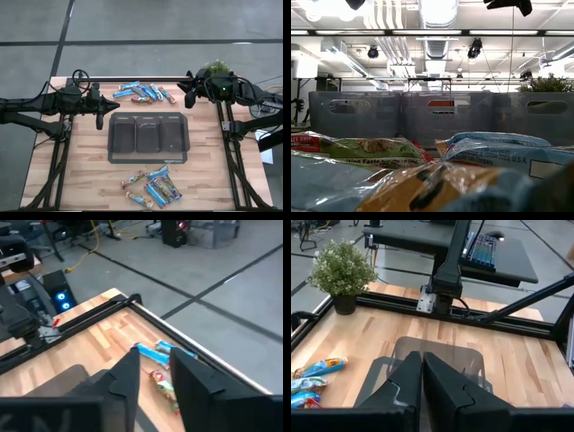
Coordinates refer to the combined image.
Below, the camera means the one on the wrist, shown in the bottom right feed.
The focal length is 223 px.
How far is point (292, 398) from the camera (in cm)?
43.9
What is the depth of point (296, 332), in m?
0.607
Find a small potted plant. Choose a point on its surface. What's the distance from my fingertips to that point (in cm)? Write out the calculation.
Where the fingertips would meet: at (422, 361), depth ~ 11.0 cm
Small potted plant: at (343, 269), depth ~ 58.3 cm
Ahead = object depth - fingertip depth = 58.3 - 11.0 = 47.3 cm
Right of the fingertips ~ -16.2 cm
Down from the fingertips ~ -15.9 cm
Straight-line distance = sqrt(ahead**2 + right**2 + down**2) = sqrt(47.3**2 + (-16.2)**2 + (-15.9)**2) = 52.5 cm
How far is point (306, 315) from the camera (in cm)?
64.5
